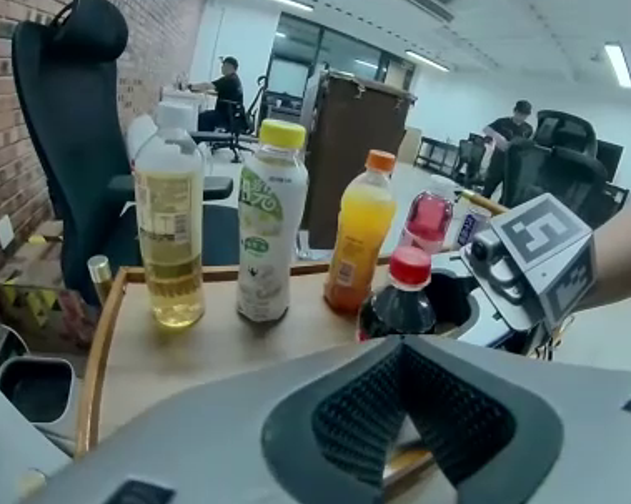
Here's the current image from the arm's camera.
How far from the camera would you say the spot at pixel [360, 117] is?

3.2 feet

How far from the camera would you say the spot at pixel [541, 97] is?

8.5 feet

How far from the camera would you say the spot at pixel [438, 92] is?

13.4 feet

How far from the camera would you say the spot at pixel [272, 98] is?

12.6 feet

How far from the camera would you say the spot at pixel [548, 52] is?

6.2 feet

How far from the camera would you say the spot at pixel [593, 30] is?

3.3 feet

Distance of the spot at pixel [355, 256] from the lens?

1.1 feet

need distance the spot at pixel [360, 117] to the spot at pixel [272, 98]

11.8 feet

